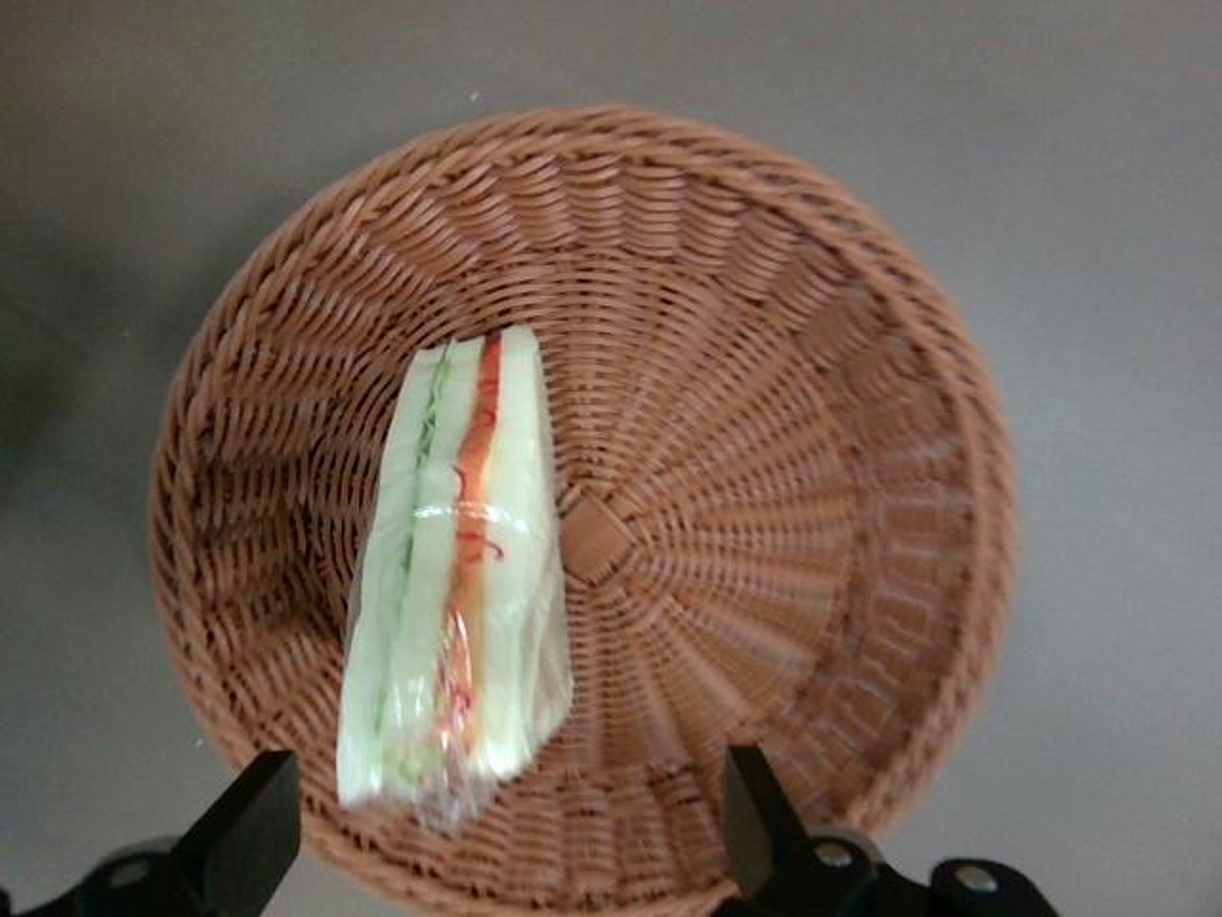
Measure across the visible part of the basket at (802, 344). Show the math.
Physical span ~ 29.2 cm
Edge pixels: (151, 511), (1012, 511)
Apparent span = 1012 - 151 = 861 px
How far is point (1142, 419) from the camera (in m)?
0.307
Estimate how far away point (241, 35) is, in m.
0.277
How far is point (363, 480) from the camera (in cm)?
28.5
